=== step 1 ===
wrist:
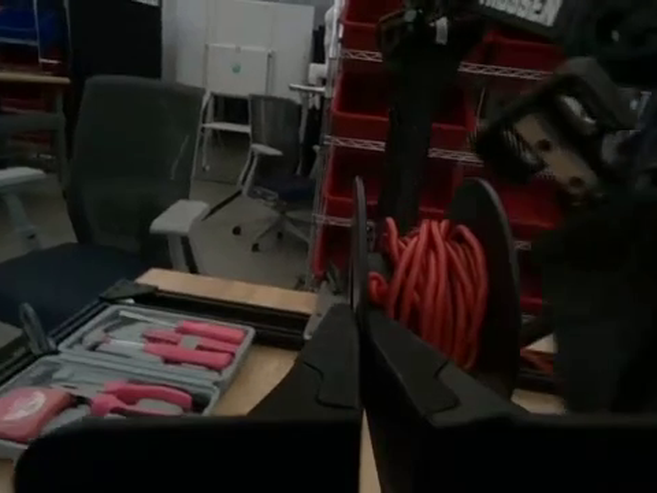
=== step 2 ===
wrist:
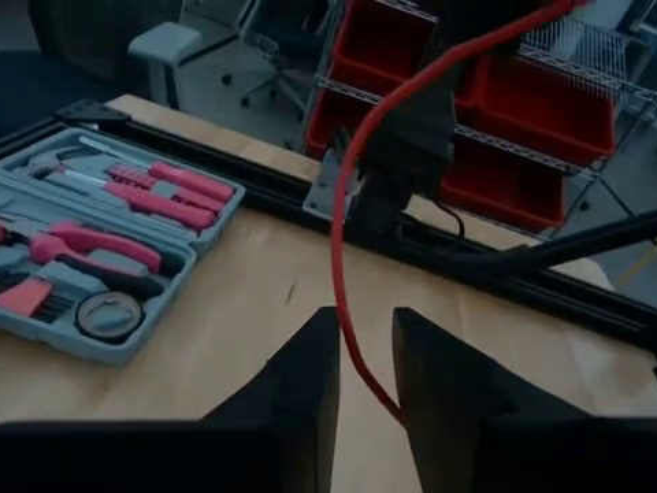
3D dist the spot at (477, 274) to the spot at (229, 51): 3.3 m
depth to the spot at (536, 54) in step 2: 1.8 m
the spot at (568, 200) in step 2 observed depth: 2.0 m
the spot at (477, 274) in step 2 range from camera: 0.5 m
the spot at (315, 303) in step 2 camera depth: 0.4 m
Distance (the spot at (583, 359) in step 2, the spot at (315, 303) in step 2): 0.3 m
